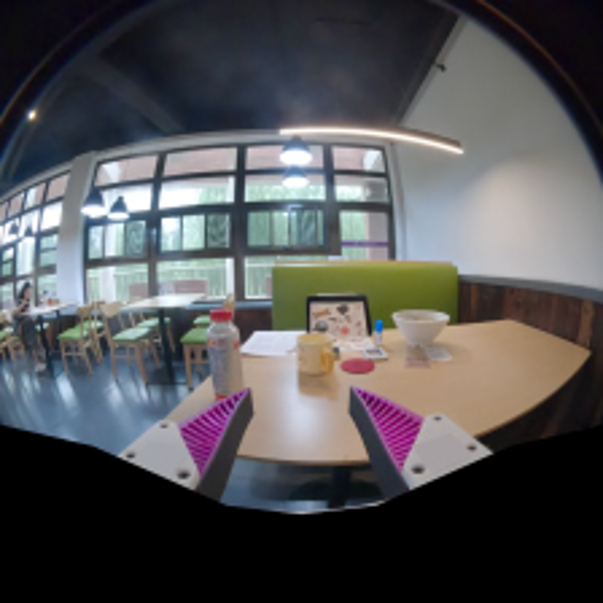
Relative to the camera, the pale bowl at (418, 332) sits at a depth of 0.6 metres.
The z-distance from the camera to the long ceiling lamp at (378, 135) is 1.1 metres.
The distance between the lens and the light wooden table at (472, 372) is 0.4 metres.
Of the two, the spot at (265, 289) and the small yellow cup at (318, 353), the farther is the spot at (265, 289).
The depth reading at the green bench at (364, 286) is 1.4 metres.
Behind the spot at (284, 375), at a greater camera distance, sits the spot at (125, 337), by 1.2 metres.
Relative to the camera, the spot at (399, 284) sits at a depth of 1.4 metres.
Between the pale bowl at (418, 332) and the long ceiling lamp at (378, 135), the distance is 1.1 metres.
